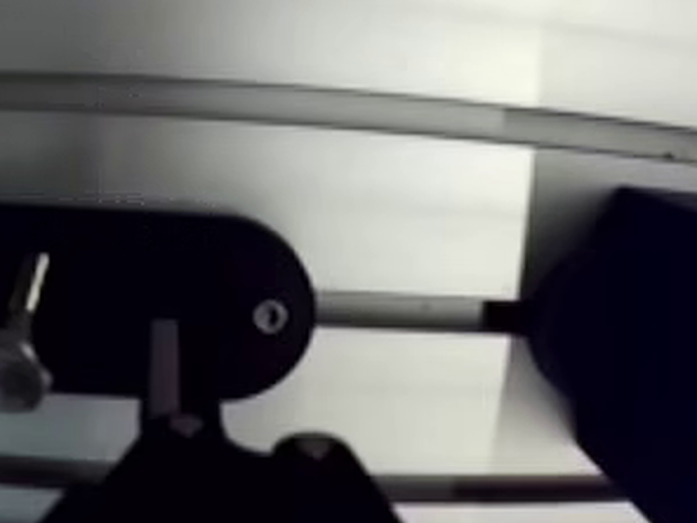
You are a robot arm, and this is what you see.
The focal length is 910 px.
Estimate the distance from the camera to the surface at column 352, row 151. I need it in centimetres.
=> 22.2cm
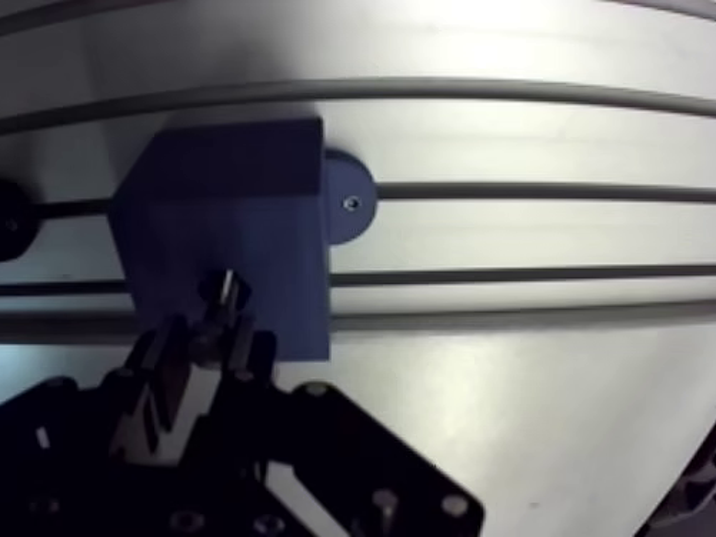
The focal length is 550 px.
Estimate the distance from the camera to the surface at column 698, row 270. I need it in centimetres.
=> 29.1cm
